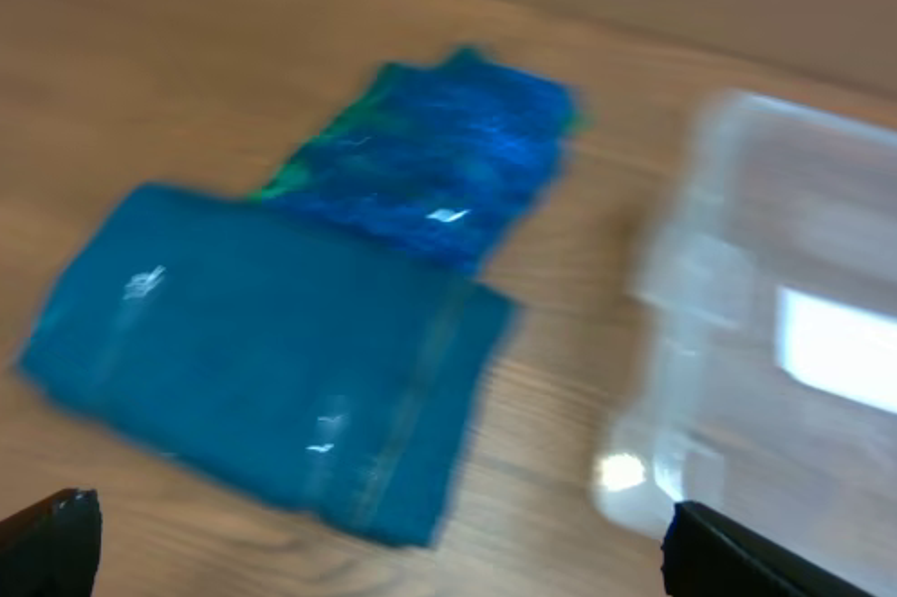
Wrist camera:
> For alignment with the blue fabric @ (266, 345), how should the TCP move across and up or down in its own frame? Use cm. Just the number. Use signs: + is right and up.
[-7.3, -10.7]
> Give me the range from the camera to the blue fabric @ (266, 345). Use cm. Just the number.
37.2
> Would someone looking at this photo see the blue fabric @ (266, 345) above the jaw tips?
yes
